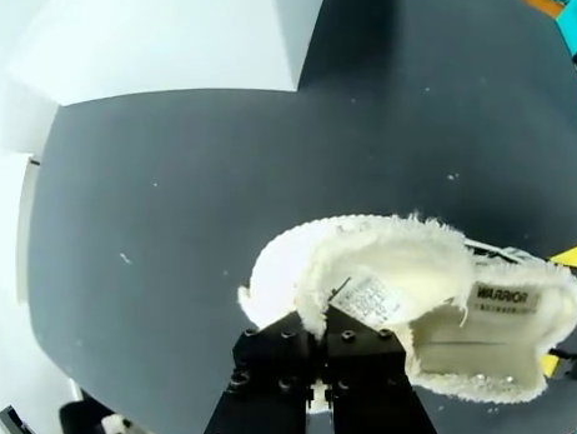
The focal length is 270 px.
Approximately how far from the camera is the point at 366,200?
0.188 metres

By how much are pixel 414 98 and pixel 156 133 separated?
237mm

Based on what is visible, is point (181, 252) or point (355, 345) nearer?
point (355, 345)

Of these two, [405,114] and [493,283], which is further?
[405,114]

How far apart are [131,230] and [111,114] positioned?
0.144m

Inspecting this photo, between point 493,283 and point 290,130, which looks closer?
point 493,283

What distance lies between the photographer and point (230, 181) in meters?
0.206

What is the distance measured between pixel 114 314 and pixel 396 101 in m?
0.334

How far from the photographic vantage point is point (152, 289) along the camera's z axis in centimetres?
20.9

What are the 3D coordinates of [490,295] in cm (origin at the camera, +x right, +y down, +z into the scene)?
(14.6, 5.9, 14.6)

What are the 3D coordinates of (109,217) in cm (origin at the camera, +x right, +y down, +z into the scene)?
(-18.5, 0.1, 22.6)

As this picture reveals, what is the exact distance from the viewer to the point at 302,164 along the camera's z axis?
0.198 m

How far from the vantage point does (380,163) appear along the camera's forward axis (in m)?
0.189

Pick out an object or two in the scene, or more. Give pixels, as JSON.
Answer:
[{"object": "shoe tongue", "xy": [385, 263]}]

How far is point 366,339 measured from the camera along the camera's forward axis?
79mm

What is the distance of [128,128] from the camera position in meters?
0.232

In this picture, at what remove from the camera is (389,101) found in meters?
0.192

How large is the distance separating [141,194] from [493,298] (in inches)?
12.15
